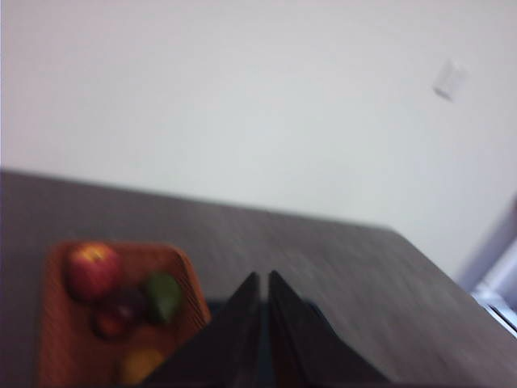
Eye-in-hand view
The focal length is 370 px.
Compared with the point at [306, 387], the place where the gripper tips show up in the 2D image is higher.
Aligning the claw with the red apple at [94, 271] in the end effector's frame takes 21.9 cm to the left and 18.5 cm down.
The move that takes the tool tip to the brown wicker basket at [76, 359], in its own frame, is 21.8 cm to the left, 25.6 cm down and 22.7 cm forward.
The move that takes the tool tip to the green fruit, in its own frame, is 14.0 cm to the left, 22.7 cm down and 31.9 cm forward.
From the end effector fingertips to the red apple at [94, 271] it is 41.6 cm.
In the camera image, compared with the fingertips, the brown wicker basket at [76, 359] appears lower.
